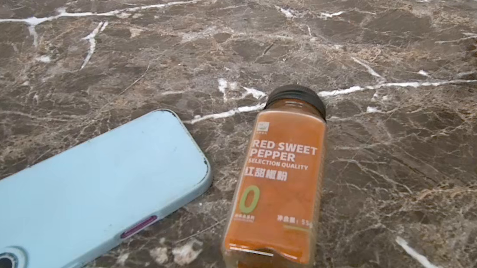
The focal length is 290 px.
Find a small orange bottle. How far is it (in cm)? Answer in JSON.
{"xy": [268, 245], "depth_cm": 12.6}
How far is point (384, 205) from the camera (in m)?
0.186
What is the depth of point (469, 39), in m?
0.297
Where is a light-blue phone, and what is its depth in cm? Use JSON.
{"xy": [18, 233], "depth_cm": 15.9}
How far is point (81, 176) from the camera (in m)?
0.180
